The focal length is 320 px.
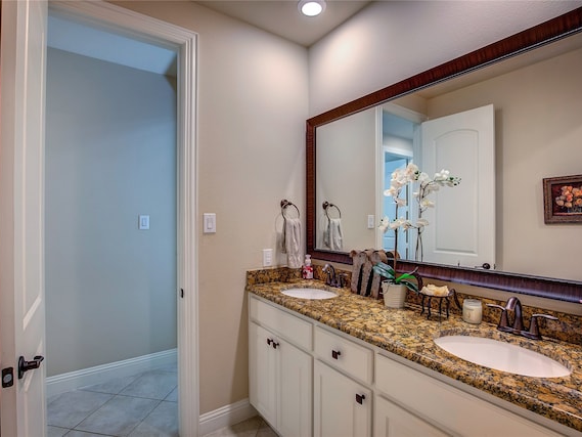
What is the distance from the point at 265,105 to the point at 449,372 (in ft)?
5.85

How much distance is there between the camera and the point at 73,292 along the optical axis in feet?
7.62

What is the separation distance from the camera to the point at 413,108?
1.65 m

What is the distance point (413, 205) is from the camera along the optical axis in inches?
63.9

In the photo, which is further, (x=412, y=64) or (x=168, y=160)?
(x=168, y=160)

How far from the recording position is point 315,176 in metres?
2.25

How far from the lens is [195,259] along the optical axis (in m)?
1.81

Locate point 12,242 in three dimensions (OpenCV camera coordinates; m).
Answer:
(-0.75, 0.06, 0.84)

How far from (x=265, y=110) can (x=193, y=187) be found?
729mm

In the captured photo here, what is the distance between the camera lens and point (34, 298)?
44.5 inches

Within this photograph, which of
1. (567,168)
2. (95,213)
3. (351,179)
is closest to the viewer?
(567,168)

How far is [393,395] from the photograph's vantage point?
1.11 m

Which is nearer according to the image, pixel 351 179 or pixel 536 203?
pixel 536 203

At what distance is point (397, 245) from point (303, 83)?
133 cm

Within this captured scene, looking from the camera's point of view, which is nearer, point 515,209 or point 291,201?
point 515,209

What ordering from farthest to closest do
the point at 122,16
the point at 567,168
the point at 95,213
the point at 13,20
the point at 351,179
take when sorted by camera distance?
1. the point at 95,213
2. the point at 351,179
3. the point at 122,16
4. the point at 567,168
5. the point at 13,20

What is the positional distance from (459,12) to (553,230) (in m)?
1.03

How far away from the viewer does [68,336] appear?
7.60 ft

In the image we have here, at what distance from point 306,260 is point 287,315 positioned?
0.63 meters

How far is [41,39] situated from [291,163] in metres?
1.44

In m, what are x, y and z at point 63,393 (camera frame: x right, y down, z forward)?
(-1.65, 1.27, 2.28)

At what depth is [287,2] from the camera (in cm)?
183

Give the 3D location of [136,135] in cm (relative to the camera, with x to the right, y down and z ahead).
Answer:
(-127, -68, 259)
